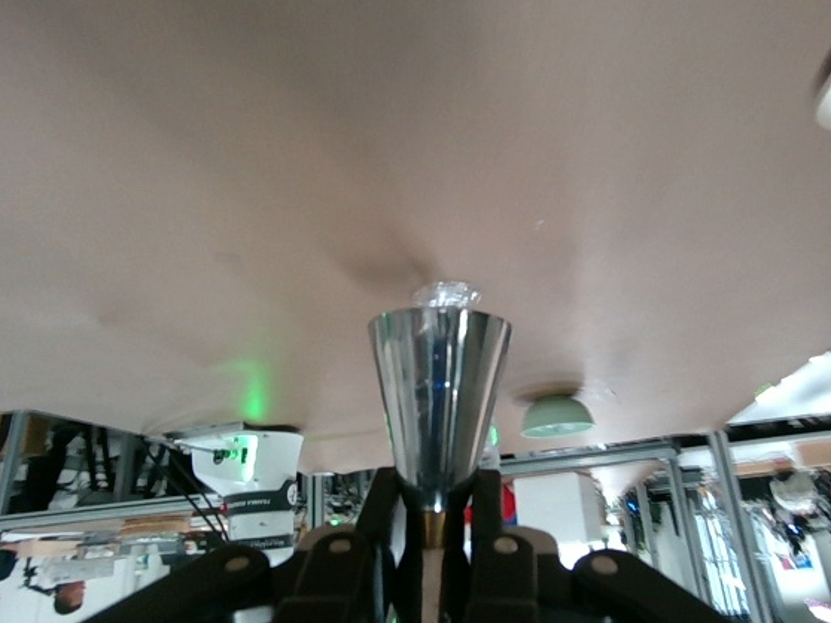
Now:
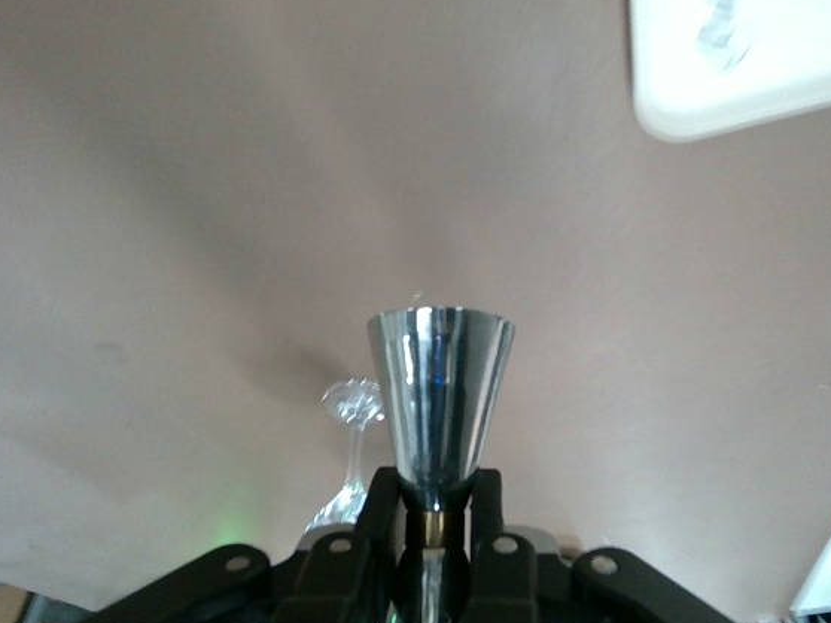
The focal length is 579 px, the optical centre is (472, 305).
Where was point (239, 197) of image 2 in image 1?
[411, 142]
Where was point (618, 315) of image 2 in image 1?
[707, 239]
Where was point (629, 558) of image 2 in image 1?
on the gripper
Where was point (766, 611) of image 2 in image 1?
[705, 426]
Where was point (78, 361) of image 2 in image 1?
[191, 266]
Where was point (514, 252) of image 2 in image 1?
[646, 192]
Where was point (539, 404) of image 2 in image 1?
[604, 299]
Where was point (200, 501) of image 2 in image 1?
[266, 365]
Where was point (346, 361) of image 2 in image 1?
[450, 268]
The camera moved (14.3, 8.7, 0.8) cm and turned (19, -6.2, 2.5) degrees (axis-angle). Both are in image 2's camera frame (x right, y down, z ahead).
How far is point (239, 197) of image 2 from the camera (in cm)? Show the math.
In image 1: (411, 142)
Lens distortion: small
Corrected for the turn = (411, 142) rotated by (-19, 6.2, -2.5) degrees = (473, 340)
Parallax in x = 473 - 239 = 234 px
Pixels from centre = 473 - 472 = 1 px
Depth = (focal length · move right - pixels from centre · move ahead) / parallax = (579 · 14.3 - 1 · 0.8) / 234 = (8279.7 - 0.8) / 234 = 8278.9 / 234 = 35.4 cm
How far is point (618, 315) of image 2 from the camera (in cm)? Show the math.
In image 1: (707, 239)
Lens distortion: small
Corrected for the turn = (707, 239) rotated by (-19, 6.2, -2.5) degrees = (789, 423)
Parallax in x = 789 - 618 = 171 px
Pixels from centre = 789 - 472 = 317 px
Depth = (focal length · move right - pixels from centre · move ahead) / parallax = (579 · 14.3 - 317 · 0.8) / 171 = (8279.7 - 253.6) / 171 = 8026.1 / 171 = 46.9 cm
